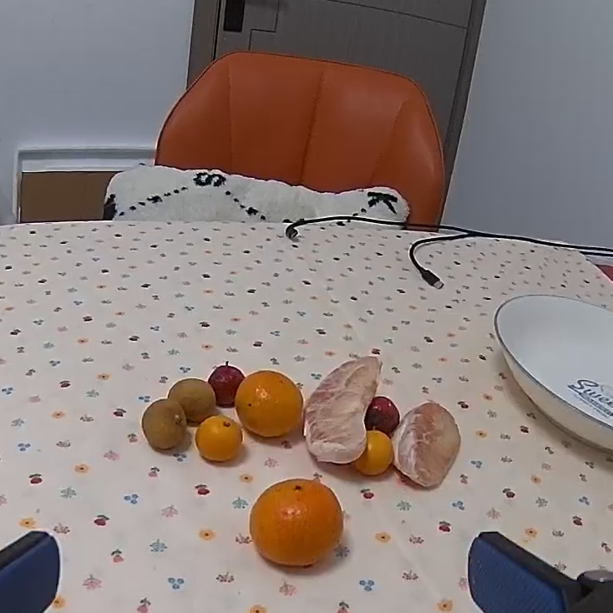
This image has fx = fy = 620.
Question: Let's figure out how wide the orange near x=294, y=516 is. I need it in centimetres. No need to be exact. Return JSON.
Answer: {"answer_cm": 4}

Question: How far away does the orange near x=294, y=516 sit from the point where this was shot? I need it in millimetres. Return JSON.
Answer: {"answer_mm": 272}

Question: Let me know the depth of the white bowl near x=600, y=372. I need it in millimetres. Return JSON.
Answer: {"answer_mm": 465}

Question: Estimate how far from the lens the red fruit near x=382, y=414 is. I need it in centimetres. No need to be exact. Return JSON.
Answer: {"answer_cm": 36}

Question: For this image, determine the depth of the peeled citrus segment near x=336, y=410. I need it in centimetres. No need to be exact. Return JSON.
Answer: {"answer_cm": 35}

